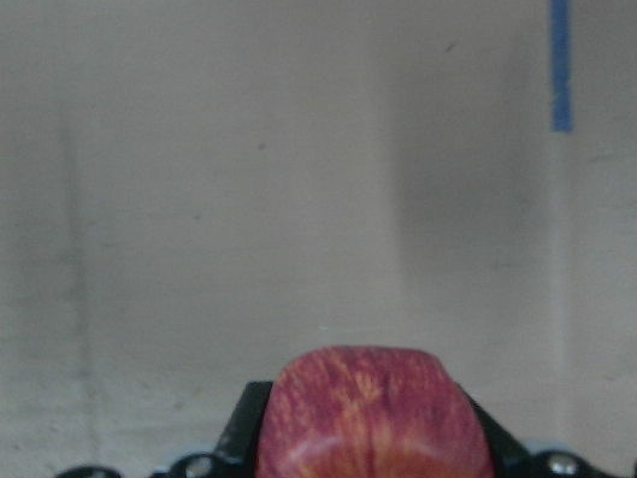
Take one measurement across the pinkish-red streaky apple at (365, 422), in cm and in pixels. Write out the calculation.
Actual size ~ 4.8 cm
Endpoints: (263, 422), (477, 422)
Size in the image = 477 - 263 = 214 px
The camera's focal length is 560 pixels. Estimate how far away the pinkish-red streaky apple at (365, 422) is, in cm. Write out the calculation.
Depth = focal length * actual size / size in the image = 560 * 4.8 / 214 = 12.6 cm
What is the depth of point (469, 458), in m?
0.112
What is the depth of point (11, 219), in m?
0.278
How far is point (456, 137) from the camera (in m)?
0.279
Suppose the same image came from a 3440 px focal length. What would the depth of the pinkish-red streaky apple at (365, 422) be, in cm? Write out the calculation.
Depth = focal length * actual size / size in the image = 3440 * 4.8 / 214 = 77.2 cm
